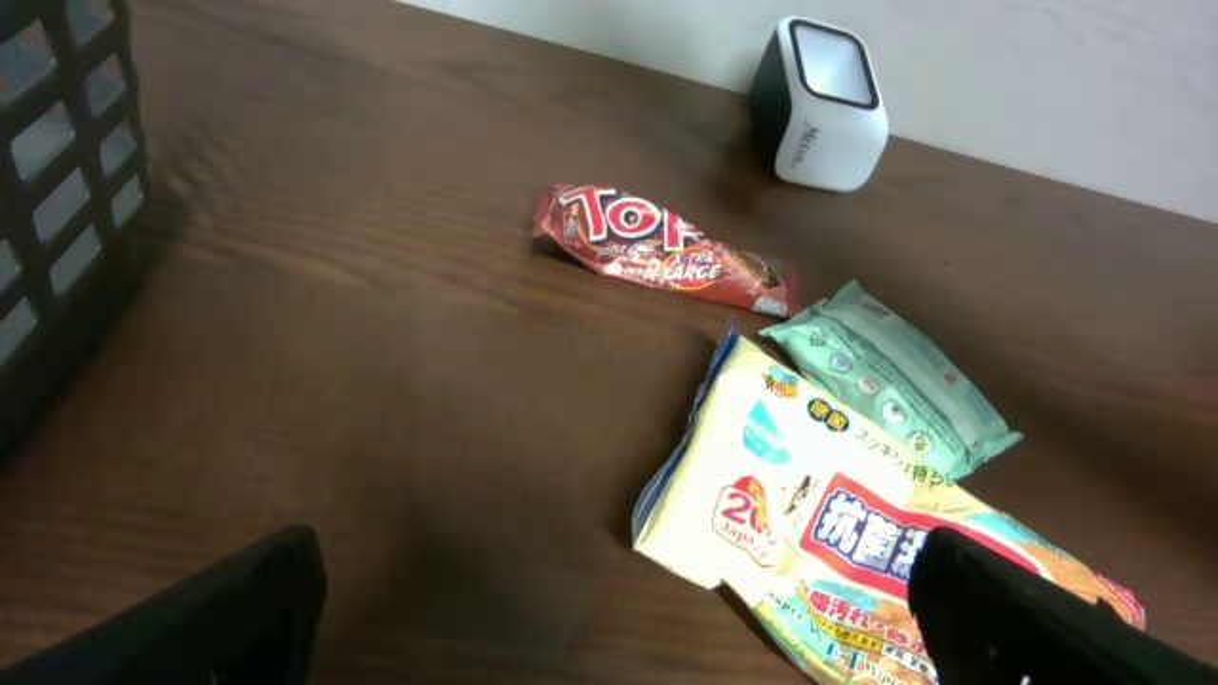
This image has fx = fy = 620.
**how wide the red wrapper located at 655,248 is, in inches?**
About 1.6 inches.

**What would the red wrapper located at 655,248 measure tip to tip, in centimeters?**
Maybe 15.7 centimeters.

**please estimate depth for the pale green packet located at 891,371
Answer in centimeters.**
Estimated at 31.9 centimeters.

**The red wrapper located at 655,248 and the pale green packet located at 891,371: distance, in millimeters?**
The distance is about 139 millimeters.

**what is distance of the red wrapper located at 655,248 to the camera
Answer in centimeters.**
33.5 centimeters or so.

